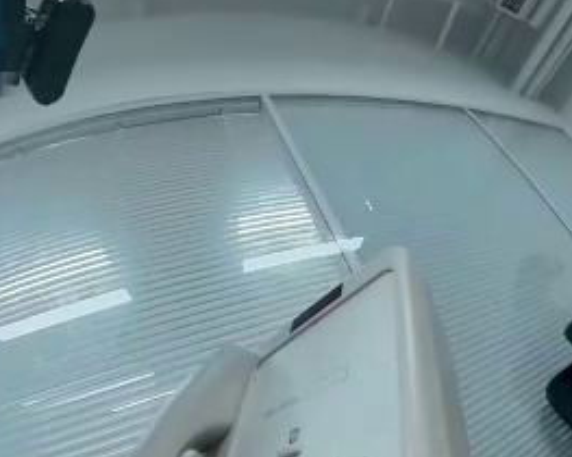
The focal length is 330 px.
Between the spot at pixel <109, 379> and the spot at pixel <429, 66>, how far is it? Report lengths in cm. about 219.0cm
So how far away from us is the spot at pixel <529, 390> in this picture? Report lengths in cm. about 62.2cm
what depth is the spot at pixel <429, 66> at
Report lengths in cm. about 189.2cm
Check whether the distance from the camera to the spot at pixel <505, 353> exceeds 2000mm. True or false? false
